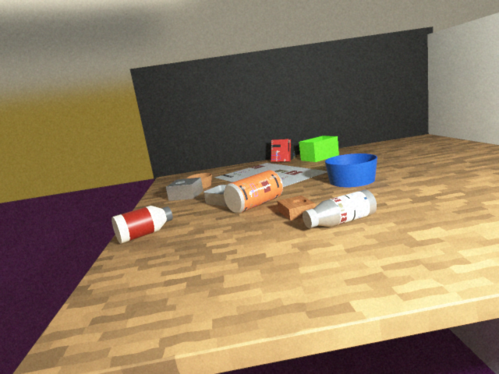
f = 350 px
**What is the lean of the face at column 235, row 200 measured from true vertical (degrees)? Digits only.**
0

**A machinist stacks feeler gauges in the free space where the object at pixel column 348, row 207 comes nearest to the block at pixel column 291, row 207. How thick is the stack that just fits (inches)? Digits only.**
1.6

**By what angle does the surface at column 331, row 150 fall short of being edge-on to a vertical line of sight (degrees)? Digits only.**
0

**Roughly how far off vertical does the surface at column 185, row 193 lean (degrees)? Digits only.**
0

